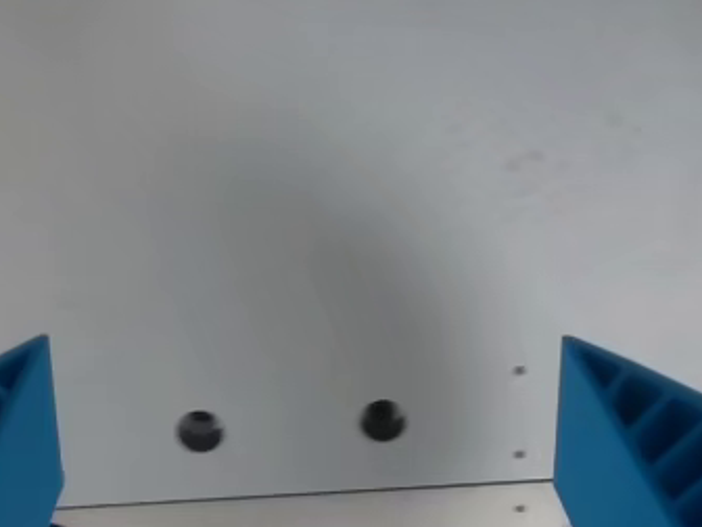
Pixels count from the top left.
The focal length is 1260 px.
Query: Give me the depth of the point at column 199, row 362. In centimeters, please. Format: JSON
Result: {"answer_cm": 47.1}
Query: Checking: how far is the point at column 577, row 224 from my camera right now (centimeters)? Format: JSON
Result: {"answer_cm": 45.7}
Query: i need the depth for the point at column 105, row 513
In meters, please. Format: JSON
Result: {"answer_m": 0.493}
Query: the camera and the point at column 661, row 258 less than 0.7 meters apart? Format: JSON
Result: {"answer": true}
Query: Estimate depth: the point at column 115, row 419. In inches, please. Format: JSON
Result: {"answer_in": 18.8}
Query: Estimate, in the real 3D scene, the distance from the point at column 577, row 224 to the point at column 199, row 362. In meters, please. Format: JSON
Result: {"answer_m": 0.148}
